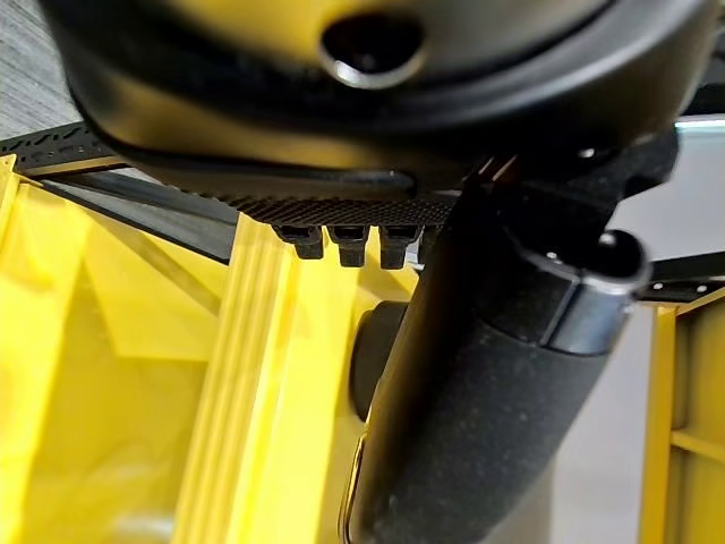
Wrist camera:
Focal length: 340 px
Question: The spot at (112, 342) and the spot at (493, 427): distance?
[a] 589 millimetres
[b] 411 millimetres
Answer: [a]

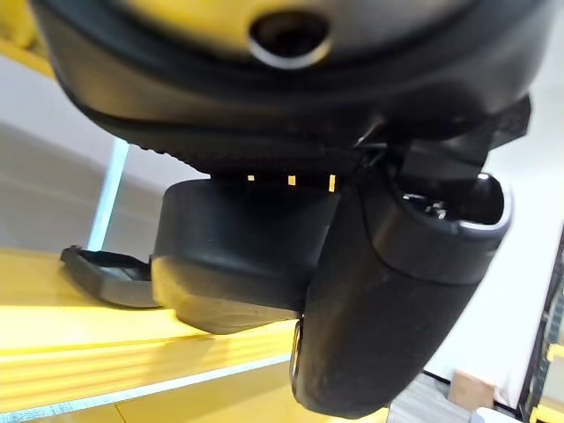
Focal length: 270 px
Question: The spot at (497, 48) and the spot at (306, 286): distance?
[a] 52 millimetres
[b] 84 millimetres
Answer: [b]

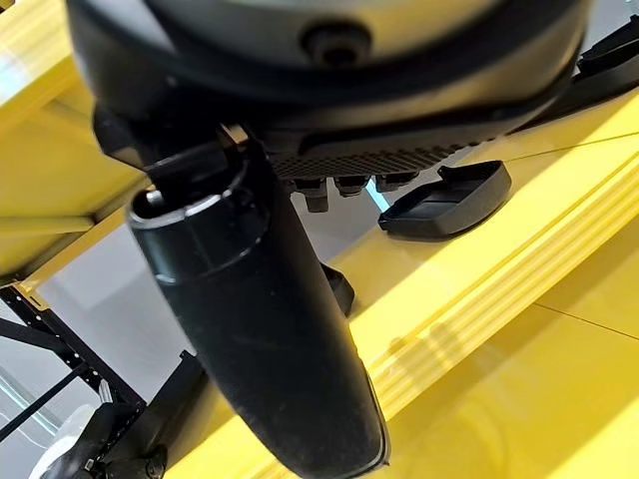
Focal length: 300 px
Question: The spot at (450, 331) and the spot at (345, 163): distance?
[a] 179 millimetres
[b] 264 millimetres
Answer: [b]

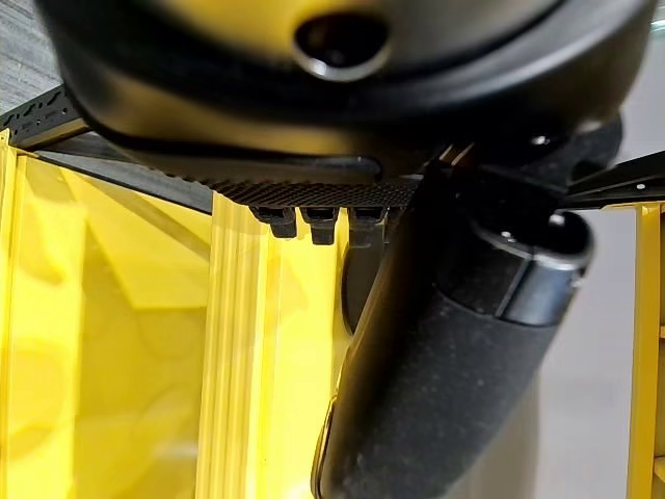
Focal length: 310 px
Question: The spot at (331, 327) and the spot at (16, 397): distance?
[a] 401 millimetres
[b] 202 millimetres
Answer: [a]

